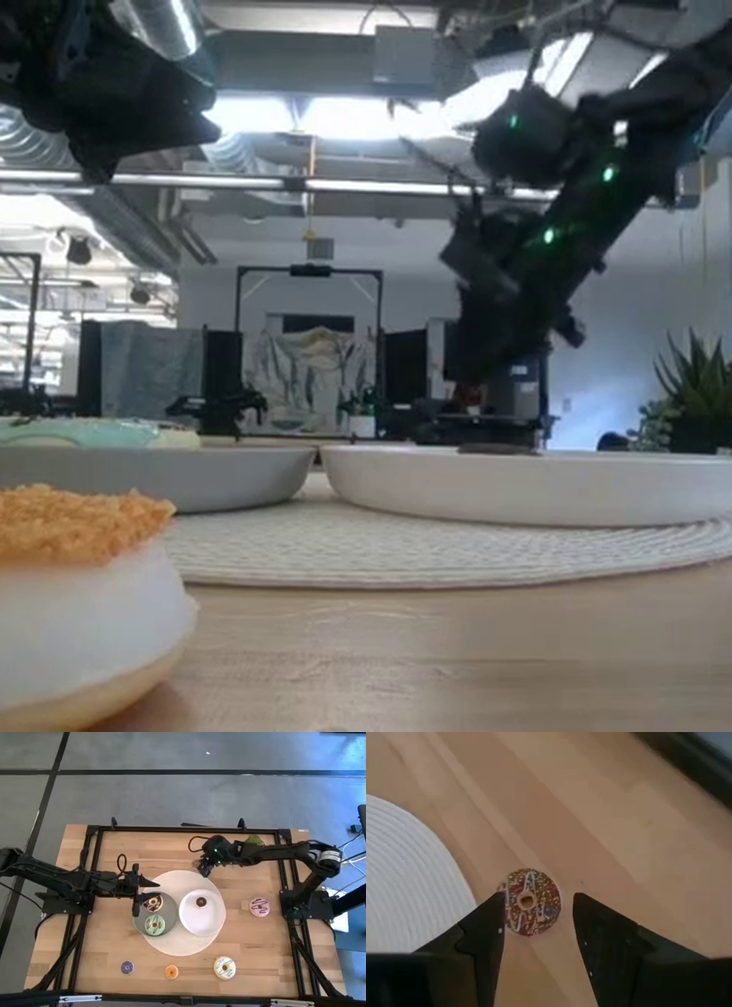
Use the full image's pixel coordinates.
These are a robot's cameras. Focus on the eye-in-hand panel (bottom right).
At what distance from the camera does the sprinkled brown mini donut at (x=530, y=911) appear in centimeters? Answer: 17.4 centimetres.
